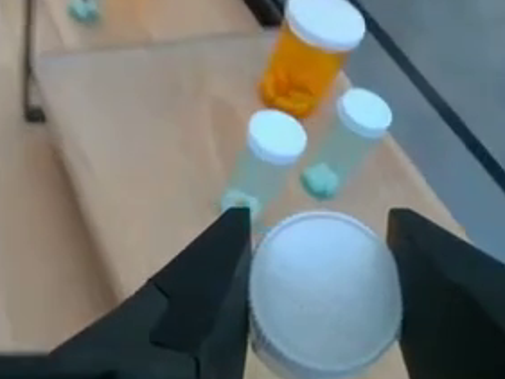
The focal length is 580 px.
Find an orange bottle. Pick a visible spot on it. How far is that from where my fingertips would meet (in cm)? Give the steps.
Where the fingertips would meet: pixel (318, 237), depth ≈ 10.9 cm
Orange bottle: pixel (322, 31), depth ≈ 30.7 cm
Forward = object depth - fingertip depth = 30.7 - 10.9 = 19.8 cm
Right of the fingertips ≈ 2.1 cm
Down from the fingertips ≈ -7.5 cm
Straight-line distance = sqrt(forward^2 + right^2 + down^2) = sqrt(19.8^2 + 2.1^2 + (-7.5)^2) = 21.3 cm
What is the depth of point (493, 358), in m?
0.07
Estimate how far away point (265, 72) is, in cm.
35.8
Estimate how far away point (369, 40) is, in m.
2.19
